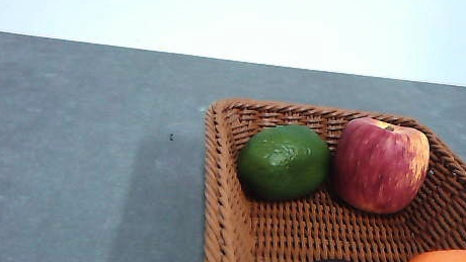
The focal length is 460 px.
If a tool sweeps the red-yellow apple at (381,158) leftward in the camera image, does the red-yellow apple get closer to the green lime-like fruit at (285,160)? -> yes
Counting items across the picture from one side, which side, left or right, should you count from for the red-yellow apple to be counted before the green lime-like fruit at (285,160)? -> right
